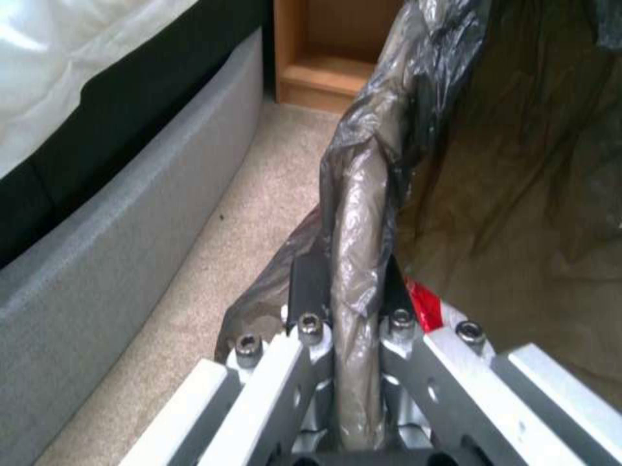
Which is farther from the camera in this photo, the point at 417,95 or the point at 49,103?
the point at 49,103

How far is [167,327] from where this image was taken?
54.5 cm

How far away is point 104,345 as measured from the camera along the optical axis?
487 mm

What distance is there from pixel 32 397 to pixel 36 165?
0.728ft

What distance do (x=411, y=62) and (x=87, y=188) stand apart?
50.4 centimetres

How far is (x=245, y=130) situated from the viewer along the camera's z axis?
82.8 cm

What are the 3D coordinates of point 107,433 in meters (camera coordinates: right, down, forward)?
(-0.282, 0.207, 0.435)

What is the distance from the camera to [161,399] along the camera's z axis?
470 mm

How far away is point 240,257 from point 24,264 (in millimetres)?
326

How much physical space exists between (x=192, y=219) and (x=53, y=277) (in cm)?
28.0

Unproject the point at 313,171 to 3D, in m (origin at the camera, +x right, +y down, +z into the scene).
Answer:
(0.007, -0.122, 0.805)

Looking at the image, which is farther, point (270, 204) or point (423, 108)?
point (270, 204)

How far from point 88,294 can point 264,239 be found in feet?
1.025

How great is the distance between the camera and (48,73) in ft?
1.089

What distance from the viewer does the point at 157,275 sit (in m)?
0.570

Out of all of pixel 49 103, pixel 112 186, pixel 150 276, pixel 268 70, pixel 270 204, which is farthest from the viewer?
pixel 268 70

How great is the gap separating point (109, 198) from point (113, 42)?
0.539 ft

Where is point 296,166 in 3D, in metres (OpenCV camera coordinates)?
(-0.038, -0.133, 0.813)

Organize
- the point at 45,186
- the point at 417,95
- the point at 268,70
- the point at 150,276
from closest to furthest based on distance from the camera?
1. the point at 417,95
2. the point at 45,186
3. the point at 150,276
4. the point at 268,70

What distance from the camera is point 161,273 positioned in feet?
1.896

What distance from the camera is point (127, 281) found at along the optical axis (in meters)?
0.505

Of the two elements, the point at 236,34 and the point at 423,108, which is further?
the point at 236,34

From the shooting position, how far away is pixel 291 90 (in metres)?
1.034
